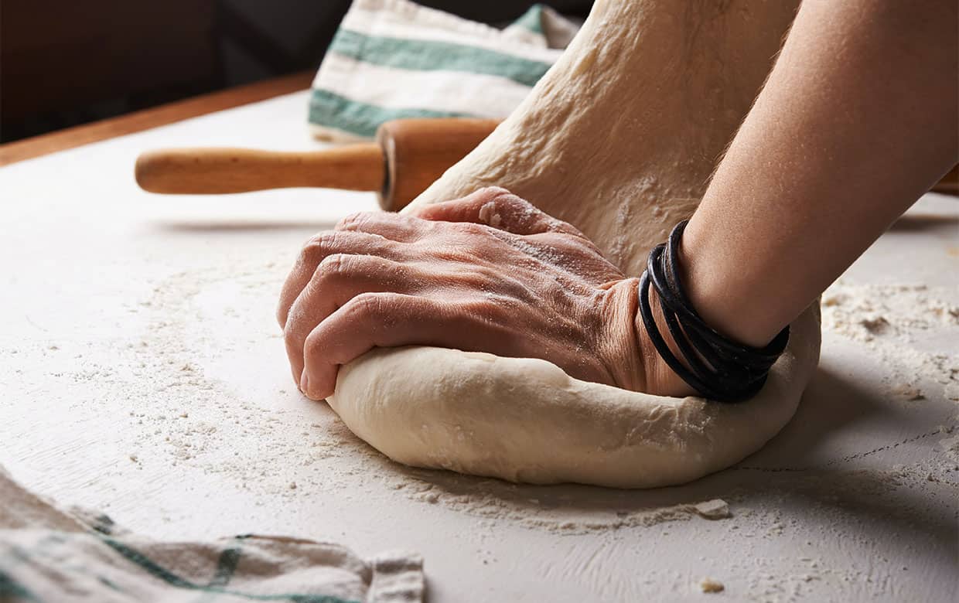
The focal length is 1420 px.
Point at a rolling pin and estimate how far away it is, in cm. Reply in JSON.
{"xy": [331, 167], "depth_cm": 88.5}
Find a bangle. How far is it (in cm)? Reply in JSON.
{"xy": [697, 336], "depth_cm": 53.9}
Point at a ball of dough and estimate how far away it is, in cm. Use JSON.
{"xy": [558, 417], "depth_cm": 52.5}
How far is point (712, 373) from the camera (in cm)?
54.4
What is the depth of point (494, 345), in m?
0.550
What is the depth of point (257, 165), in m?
0.878
